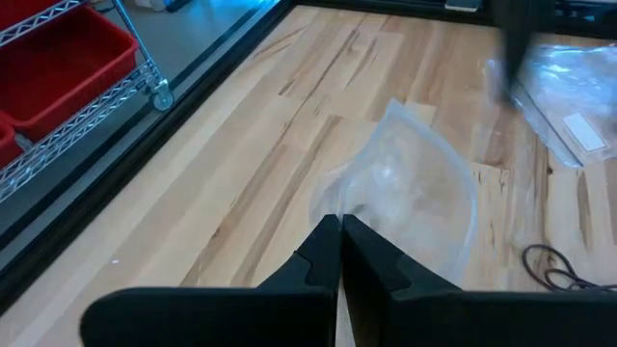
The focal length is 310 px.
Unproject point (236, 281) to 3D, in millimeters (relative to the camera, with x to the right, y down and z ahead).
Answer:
(-69, 98, 289)

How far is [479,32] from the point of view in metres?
0.501

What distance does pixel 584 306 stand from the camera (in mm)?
34

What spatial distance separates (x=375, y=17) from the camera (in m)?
0.562

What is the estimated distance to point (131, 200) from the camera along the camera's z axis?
36.1 centimetres

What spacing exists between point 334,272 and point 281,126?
360 millimetres

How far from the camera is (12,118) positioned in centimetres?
114.5

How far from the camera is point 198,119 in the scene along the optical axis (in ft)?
1.441

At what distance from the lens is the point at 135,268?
0.307 metres

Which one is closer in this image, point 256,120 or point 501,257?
point 501,257

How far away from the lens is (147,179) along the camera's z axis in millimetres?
378

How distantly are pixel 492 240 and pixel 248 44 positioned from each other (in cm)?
46.3

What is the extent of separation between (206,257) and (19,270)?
18.2 cm

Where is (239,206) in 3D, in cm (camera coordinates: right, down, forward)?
(-7.8, 3.3, 34.1)

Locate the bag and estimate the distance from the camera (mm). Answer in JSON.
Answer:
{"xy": [415, 188], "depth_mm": 312}

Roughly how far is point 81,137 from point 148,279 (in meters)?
1.355

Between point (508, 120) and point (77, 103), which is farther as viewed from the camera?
point (77, 103)

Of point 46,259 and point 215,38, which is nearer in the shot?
point 46,259
